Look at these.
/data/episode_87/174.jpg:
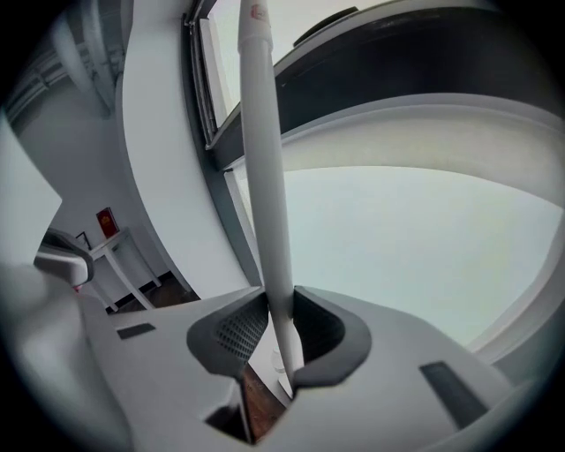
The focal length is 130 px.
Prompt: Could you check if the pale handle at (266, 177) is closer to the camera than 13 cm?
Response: yes

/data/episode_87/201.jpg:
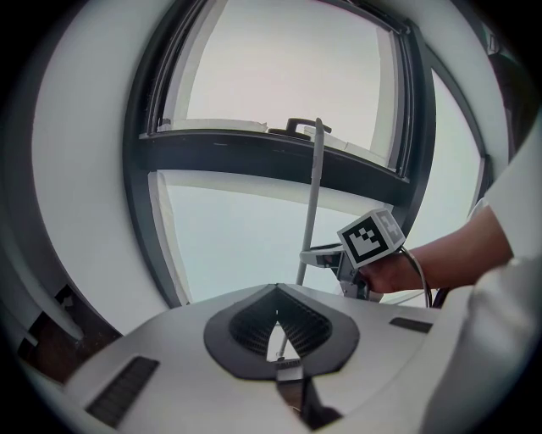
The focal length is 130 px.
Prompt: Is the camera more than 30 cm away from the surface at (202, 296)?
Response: yes

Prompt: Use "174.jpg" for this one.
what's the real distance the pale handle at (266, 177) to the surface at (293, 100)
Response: around 15.4 cm

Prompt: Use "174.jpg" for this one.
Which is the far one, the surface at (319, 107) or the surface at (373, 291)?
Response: the surface at (373, 291)

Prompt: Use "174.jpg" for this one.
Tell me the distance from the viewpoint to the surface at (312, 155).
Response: around 21.9 cm

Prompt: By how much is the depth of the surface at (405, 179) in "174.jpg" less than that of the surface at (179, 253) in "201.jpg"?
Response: 32.6 cm

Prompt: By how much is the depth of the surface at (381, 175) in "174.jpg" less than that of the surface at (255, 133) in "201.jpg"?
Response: 11.9 cm

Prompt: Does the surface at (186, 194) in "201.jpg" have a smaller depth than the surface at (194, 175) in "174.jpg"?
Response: yes

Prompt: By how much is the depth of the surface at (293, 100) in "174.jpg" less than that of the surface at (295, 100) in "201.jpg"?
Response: 14.7 cm

